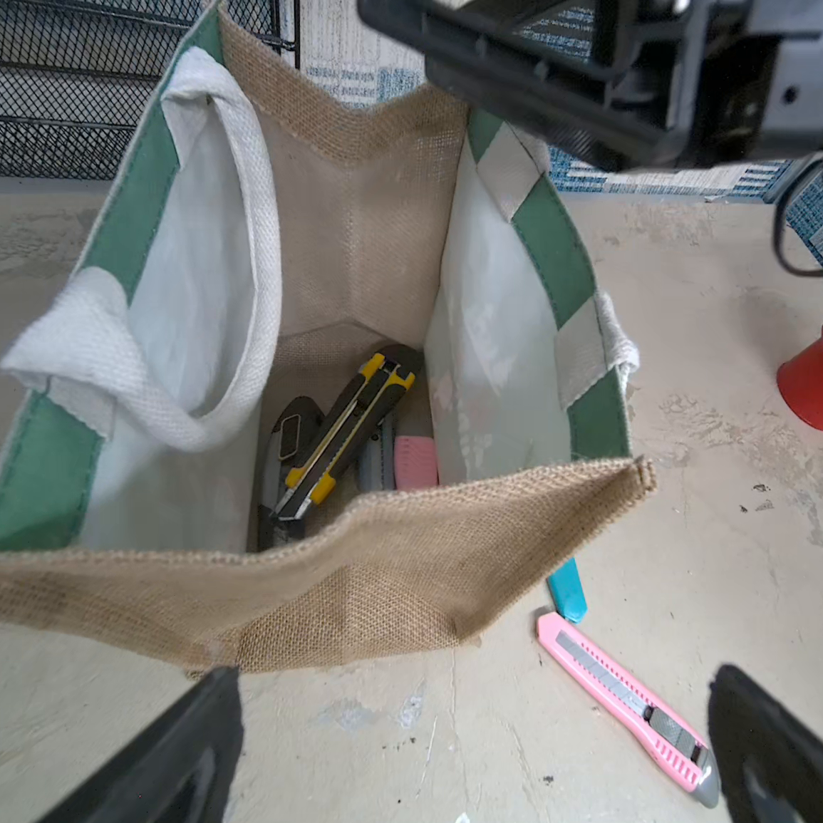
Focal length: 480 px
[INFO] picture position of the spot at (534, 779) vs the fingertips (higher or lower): lower
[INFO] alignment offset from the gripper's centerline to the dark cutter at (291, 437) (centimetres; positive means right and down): (-14, 9)
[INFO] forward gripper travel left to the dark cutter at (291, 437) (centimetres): 25
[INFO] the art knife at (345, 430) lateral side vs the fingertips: left
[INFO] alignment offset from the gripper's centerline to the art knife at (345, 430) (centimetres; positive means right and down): (-10, 8)
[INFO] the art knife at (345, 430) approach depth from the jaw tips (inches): 10
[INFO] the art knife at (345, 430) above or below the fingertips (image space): above
